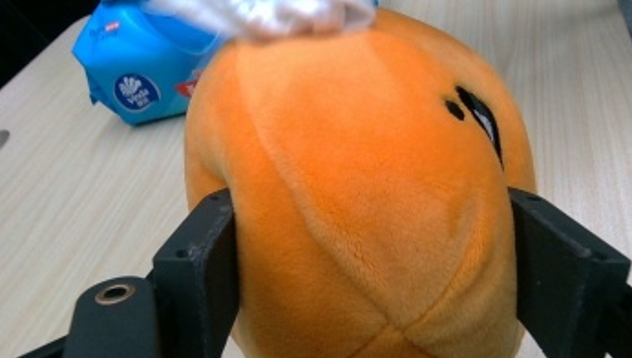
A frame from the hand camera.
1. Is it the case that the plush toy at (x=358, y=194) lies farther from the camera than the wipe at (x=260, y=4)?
no
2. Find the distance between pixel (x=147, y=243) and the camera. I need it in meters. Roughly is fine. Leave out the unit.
0.23
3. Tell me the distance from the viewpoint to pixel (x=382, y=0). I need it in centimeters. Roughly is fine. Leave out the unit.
33
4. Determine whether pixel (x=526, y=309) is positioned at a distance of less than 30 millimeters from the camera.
no
